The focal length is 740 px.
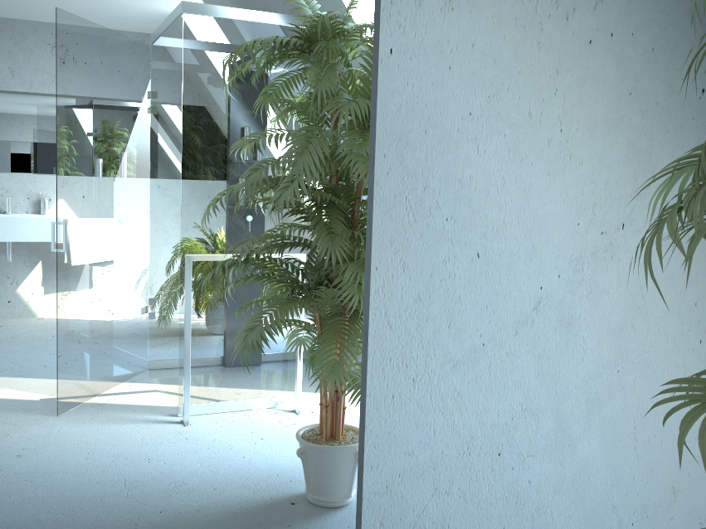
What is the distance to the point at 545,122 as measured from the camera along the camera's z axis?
6.02ft

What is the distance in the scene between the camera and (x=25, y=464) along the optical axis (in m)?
1.44

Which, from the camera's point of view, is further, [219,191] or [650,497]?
[650,497]

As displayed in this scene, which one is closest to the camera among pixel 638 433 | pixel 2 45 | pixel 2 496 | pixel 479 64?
pixel 2 45

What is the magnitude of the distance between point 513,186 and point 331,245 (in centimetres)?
50

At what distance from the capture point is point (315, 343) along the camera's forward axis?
1.67 m

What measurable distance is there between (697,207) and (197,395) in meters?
1.10

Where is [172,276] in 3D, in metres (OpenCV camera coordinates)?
(-0.37, 0.02, 1.52)

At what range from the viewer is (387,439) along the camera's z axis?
1752 millimetres

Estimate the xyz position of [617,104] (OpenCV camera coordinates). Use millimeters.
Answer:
(691, -419, 1921)

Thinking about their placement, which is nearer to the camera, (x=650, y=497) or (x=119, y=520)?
(x=119, y=520)

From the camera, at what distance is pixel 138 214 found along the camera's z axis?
58.1 inches

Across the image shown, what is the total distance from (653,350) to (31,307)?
5.28 ft

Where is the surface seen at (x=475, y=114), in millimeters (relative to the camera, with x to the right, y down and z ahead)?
(292, -359, 1750)

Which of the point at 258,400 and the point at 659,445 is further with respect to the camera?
the point at 659,445

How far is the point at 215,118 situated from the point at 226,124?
26mm

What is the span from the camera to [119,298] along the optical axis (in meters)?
1.48

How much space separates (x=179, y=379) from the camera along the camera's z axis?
155 cm

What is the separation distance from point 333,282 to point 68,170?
61 cm

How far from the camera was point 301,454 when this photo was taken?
1.68 m

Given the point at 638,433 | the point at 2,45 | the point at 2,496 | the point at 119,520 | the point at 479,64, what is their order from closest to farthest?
the point at 2,45
the point at 2,496
the point at 119,520
the point at 479,64
the point at 638,433

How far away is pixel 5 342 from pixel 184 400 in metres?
0.37

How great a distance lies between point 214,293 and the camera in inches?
61.3
